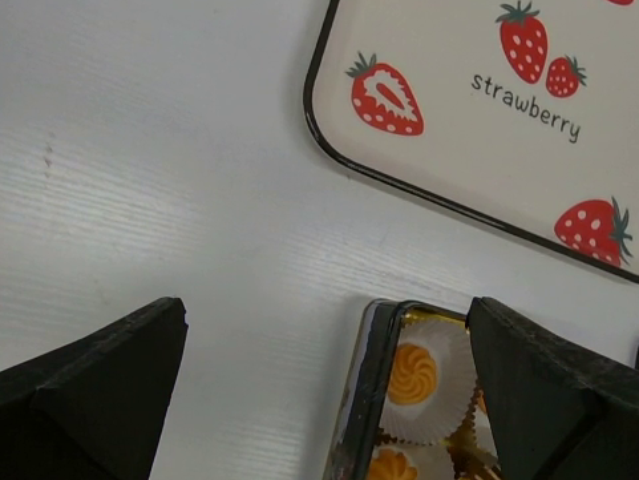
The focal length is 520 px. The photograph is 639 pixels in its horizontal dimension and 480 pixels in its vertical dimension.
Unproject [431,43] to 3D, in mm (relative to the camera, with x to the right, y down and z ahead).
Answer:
(82, -143, 377)

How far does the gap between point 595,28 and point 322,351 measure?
1.150 ft

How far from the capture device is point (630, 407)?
6.7cm

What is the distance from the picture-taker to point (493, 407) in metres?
0.126

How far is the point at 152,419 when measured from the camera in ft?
0.415

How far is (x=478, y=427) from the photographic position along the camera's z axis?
1.136 ft

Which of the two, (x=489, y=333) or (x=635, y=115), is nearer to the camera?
(x=489, y=333)

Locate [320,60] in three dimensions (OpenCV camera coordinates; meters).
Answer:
(0.001, -0.117, 0.341)

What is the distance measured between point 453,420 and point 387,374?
7.3 cm

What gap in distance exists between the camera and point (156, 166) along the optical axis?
0.318 metres

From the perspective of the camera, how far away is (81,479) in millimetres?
94

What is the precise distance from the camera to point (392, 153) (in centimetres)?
36.3

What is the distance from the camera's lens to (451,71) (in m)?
0.381

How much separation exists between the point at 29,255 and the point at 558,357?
28.9 centimetres

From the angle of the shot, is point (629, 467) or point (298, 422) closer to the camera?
point (629, 467)

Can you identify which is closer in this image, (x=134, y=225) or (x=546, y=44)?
(x=134, y=225)

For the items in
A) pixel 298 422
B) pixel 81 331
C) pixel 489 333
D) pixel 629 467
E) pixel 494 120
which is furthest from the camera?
pixel 494 120

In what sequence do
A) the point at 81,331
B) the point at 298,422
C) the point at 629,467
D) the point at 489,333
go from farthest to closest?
the point at 298,422
the point at 81,331
the point at 489,333
the point at 629,467

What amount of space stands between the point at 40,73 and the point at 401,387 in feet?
0.959

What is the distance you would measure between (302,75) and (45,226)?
0.182 metres

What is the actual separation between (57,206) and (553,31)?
15.18 inches

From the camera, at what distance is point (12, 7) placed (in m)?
0.299

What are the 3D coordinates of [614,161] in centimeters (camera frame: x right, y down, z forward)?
(25.0, -6.6, 42.6)
